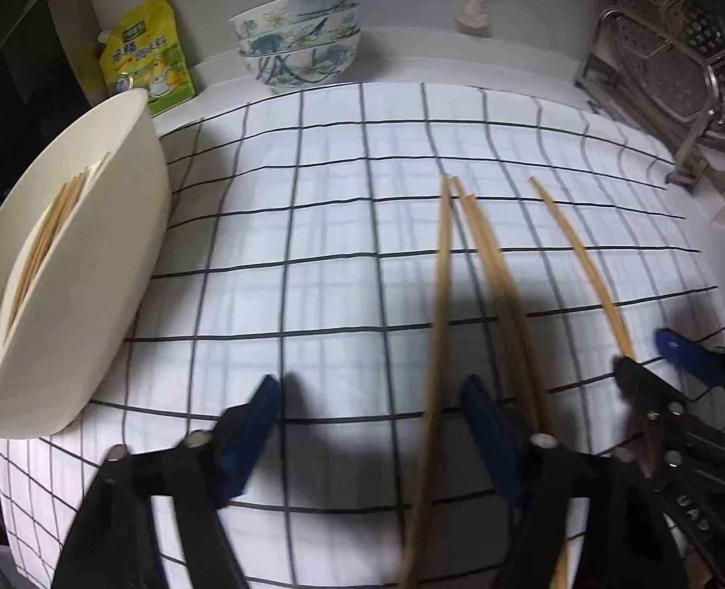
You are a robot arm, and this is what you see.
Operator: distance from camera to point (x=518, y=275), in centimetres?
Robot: 14.3 cm
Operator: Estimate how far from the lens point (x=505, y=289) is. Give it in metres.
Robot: 0.137 m
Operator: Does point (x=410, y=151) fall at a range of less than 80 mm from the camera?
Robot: No
